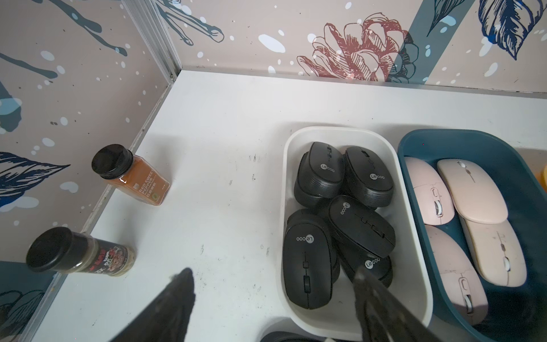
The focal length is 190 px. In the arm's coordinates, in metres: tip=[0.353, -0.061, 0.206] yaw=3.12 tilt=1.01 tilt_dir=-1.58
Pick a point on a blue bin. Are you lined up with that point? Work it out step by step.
Blue bin: at (414, 142)
Going straight down, the gripper lands at: (273, 284)
Error right in the picture ~ 0.223 m
Error up in the picture ~ 0.181 m
Picture right, in the arm's axes = (cos(yaw), sin(yaw)) = (cos(3.12), sin(3.12)) = (-1.000, 0.022)
Picture up, in the arm's axes = (-sin(yaw), cos(yaw)) = (-0.022, -1.000)
Move = error right * picture right + error up * picture up = 0.223 * (-1.000, 0.022) + 0.181 * (-0.022, -1.000) = (-0.227, -0.176) m
New position = tip + move = (0.353, -0.061) + (-0.227, -0.176) = (0.126, -0.237) m
Length of the move = sqrt((-0.227)**2 + (-0.176)**2) = 0.287 m
Lined up (within 0.02 m)? 0.287 >= 0.02, so no
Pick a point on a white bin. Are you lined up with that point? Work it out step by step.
White bin: at (284, 166)
Going straight down, the gripper lands at: (273, 284)
Error right in the picture ~ 0.017 m
Error up in the picture ~ 0.133 m
Picture right, in the arm's axes = (cos(yaw), sin(yaw)) = (cos(3.12), sin(3.12)) = (-1.000, 0.022)
Picture up, in the arm's axes = (-sin(yaw), cos(yaw)) = (-0.022, -1.000)
Move = error right * picture right + error up * picture up = 0.017 * (-1.000, 0.022) + 0.133 * (-0.022, -1.000) = (-0.020, -0.133) m
New position = tip + move = (0.353, -0.061) + (-0.020, -0.133) = (0.333, -0.194) m
Length of the move = sqrt((-0.020)**2 + (-0.133)**2) = 0.134 m
Lined up (within 0.02 m)? 0.134 >= 0.02, so no
